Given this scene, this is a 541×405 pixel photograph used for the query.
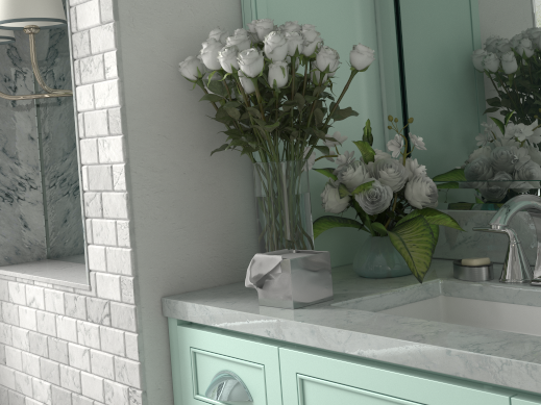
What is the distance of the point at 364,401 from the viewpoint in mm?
1713

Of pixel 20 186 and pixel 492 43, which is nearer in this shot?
pixel 492 43

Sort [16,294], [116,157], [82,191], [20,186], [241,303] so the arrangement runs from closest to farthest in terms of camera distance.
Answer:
[241,303], [116,157], [82,191], [16,294], [20,186]

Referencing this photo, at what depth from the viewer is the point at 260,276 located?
2017 millimetres

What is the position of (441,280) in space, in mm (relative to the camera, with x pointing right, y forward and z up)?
(404, 2178, -185)

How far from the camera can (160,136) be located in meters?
2.26

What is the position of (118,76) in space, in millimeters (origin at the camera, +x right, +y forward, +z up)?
(-355, 2190, 297)

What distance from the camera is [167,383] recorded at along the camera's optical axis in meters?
2.28

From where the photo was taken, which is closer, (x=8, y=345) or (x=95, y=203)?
(x=95, y=203)

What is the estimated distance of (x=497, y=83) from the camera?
7.45 ft

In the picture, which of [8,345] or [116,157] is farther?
[8,345]

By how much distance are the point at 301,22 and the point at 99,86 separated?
0.56m

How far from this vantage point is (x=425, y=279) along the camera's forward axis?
2183 mm

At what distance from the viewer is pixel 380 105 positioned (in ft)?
8.54

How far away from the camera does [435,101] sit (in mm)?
2451

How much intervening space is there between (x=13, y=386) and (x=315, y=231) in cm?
117

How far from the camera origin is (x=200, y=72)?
2201mm

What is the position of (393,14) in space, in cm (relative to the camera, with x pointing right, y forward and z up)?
(34, 253, 53)

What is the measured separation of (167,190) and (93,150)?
0.22 meters

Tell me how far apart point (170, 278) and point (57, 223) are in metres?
0.84

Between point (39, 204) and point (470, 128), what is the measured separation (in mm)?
1454

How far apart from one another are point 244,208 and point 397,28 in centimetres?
67

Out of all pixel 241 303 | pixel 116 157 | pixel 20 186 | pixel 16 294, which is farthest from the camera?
pixel 20 186
